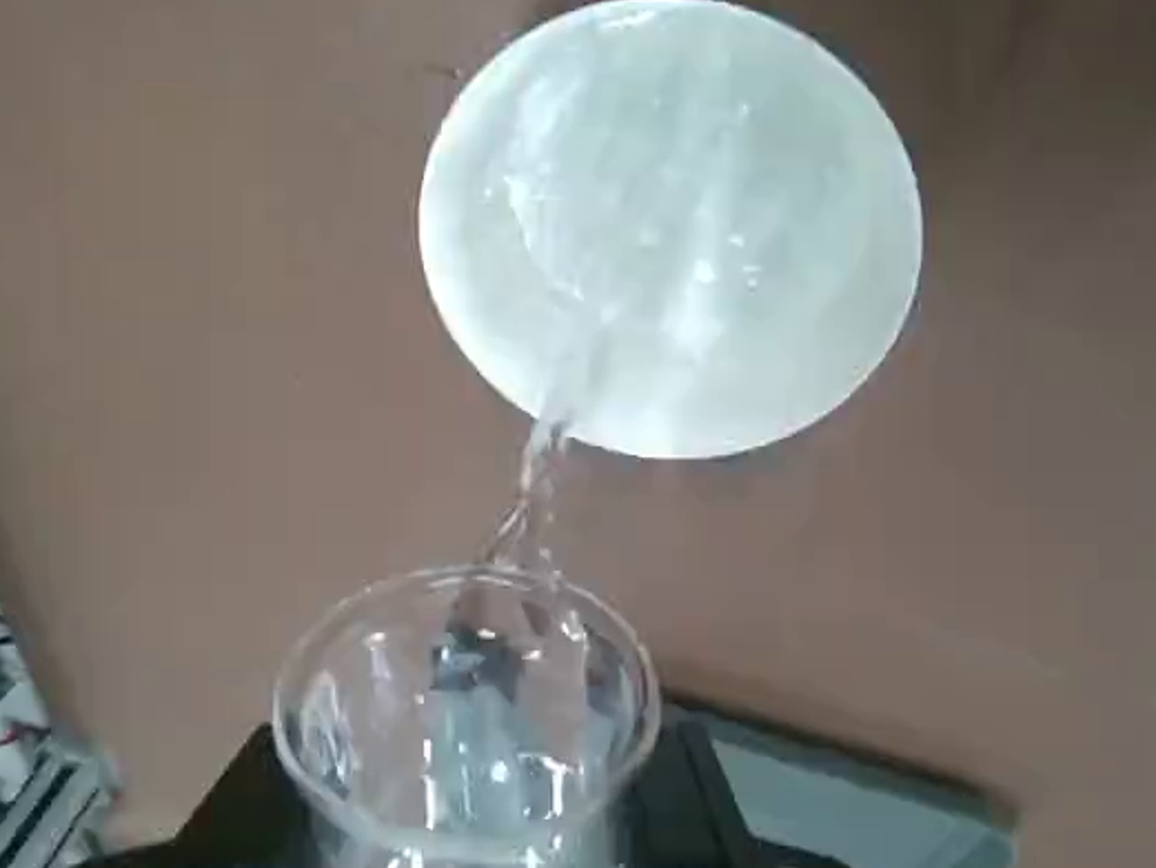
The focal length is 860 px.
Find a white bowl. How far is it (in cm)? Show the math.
Position in the image: (671, 160)
Edges: (449, 115), (894, 338)
Apparent size = sqrt((894 - 449)**2 + (338 - 115)**2) = 498 px
Physical size ~ 11.4 cm
Distance from the camera = focal length * physical size / apparent size = 860 * 11.4 / 498 = 19.7 cm
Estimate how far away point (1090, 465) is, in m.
0.260
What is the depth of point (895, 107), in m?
0.208
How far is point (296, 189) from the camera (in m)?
0.266
